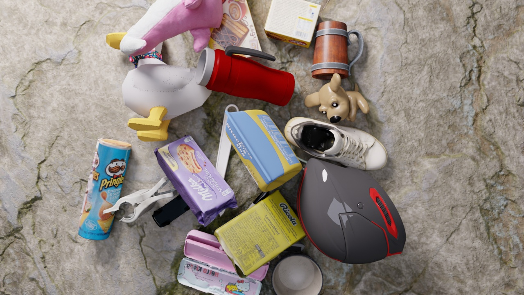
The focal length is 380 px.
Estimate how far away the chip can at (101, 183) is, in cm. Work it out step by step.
Opposite edges: (115, 140), (91, 239)
Physical size across the line of sight ≈ 23.8 cm
Size in pixels = sqrt((115 - 91)^2 + (239 - 140)^2) = 102 px
Depth = focal length * physical size / size in pixels = 380 * 23.8 / 102 = 88.7 cm
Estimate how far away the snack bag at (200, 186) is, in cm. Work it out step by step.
Opposite edges: (154, 150), (236, 206)
Physical size across the line of sight ≈ 22.1 cm
Size in pixels = sqrt((236 - 154)^2 + (206 - 150)^2) = 99 px
Depth = focal length * physical size / size in pixels = 380 * 22.1 / 99 = 84.8 cm
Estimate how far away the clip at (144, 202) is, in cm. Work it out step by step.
Opposite edges: (106, 213), (166, 177)
Physical size across the line of sight ≈ 15.6 cm
Size in pixels = sqrt((166 - 106)^2 + (213 - 177)^2) = 70 px
Depth = focal length * physical size / size in pixels = 380 * 15.6 / 70 = 84.7 cm
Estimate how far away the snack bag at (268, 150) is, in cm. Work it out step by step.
Opposite edges: (225, 110), (276, 188)
Physical size across the line of sight ≈ 19.0 cm
Size in pixels = sqrt((276 - 225)^2 + (188 - 110)^2) = 93 px
Depth = focal length * physical size / size in pixels = 380 * 19.0 / 93 = 77.6 cm
